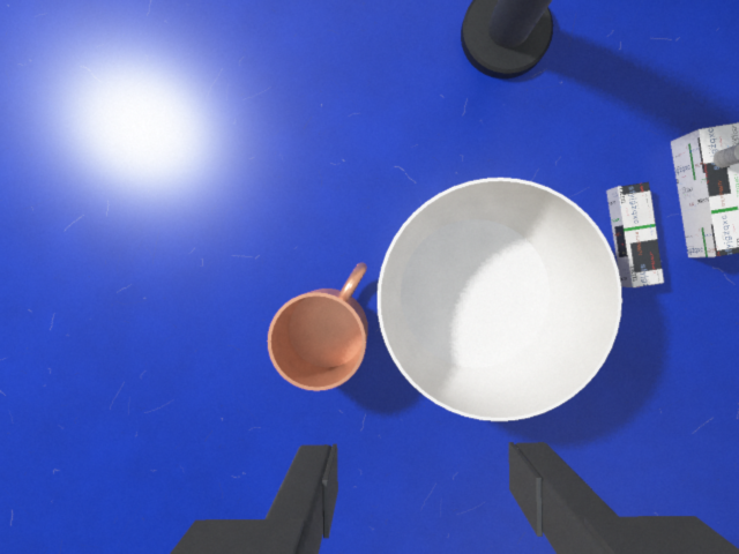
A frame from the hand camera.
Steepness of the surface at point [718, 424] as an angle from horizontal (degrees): 0
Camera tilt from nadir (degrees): 1
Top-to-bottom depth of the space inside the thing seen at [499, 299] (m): 0.114
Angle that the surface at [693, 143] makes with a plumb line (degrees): 0
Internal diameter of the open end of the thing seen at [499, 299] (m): 0.196
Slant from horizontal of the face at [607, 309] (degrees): 89
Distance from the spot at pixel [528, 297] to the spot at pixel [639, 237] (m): 0.120
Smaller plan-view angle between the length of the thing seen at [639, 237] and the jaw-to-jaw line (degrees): 82
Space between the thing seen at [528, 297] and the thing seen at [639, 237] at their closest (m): 0.059
